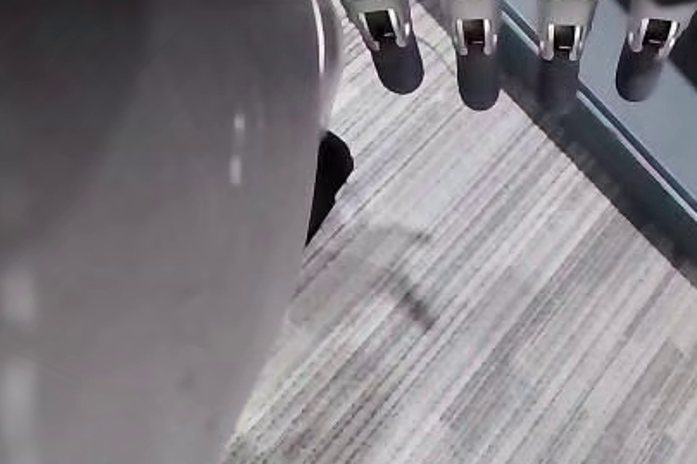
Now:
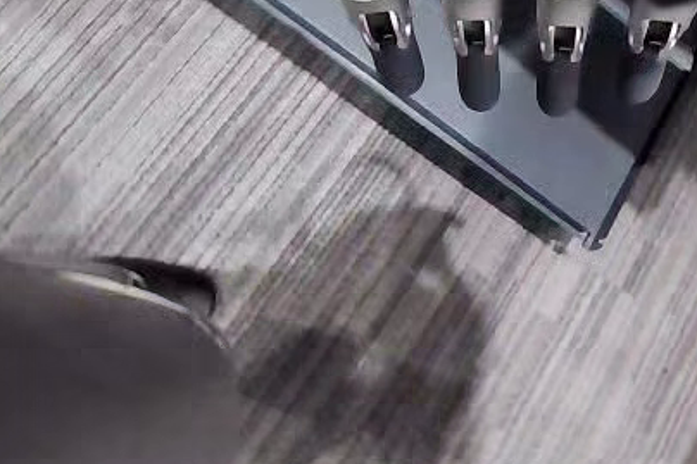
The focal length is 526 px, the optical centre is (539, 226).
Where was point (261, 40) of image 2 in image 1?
[534, 123]
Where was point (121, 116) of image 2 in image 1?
[427, 175]
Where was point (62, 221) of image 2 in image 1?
[375, 256]
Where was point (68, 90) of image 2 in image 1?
[392, 149]
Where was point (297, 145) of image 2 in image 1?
[549, 214]
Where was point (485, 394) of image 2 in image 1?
out of view
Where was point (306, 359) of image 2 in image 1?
[535, 406]
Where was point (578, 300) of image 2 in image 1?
out of view
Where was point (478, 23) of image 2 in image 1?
on the gripper
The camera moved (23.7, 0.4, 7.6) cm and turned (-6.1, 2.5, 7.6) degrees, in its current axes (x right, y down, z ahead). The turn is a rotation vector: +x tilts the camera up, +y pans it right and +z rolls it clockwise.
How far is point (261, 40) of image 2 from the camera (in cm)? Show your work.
In image 1: (534, 123)
Lens distortion: small
With the camera's turn undone = (534, 123) rotated by (6.1, -2.5, -7.6) degrees = (493, 66)
Shift in x = 493 - 261 = 232 px
Pixels from centre = 493 - 539 = -46 px
Depth = (focal length * move right - pixels from centre * move ahead) / shift = (526 * 23.7 - (-46) * 7.6) / 232 = (12466.2 - (-349.6)) / 232 = 12815.8 / 232 = 55.2 cm
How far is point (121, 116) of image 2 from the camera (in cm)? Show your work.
In image 1: (427, 175)
Lens distortion: small
With the camera's turn undone = (427, 175) rotated by (6.1, -2.5, -7.6) degrees = (391, 134)
Shift in x = 391 - 121 = 270 px
Pixels from centre = 391 - 539 = -148 px
Depth = (focal length * move right - pixels from centre * move ahead) / shift = (526 * 23.7 - (-148) * 7.6) / 270 = (12466.2 - (-1124.8)) / 270 = 13591 / 270 = 50.3 cm
